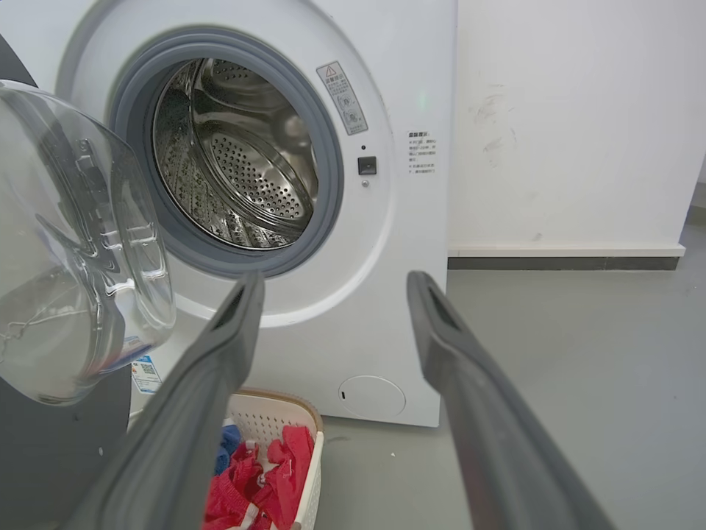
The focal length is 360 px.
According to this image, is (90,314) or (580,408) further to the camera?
(580,408)

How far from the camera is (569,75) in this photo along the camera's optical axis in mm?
857

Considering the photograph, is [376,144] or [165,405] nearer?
[165,405]

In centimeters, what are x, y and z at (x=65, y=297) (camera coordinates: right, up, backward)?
(-22.1, -2.5, -26.0)

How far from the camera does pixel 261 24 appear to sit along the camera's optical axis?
38.7cm

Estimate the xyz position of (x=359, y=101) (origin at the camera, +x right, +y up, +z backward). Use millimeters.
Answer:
(7, 187, -412)

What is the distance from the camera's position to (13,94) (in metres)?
0.253

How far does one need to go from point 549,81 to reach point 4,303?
1056 mm

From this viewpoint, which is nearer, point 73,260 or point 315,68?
point 73,260

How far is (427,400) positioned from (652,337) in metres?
0.592

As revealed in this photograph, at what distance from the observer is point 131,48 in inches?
16.52

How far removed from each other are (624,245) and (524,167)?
0.366 m

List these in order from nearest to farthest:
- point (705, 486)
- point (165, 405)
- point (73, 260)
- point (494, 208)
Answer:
1. point (165, 405)
2. point (73, 260)
3. point (705, 486)
4. point (494, 208)

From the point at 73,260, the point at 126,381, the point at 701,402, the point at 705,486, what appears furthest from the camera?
the point at 701,402

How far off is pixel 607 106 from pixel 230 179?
927 mm

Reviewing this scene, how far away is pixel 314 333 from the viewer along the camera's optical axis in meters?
0.570

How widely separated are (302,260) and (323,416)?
35.2 cm

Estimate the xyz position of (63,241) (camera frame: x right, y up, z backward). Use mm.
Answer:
(-229, 18, -268)

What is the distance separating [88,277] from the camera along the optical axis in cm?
28.3

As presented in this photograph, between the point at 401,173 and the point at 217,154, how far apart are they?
61.3 centimetres

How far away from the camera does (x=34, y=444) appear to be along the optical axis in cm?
21.9

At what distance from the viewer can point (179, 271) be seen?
0.573m

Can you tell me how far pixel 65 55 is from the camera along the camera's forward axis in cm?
42.2
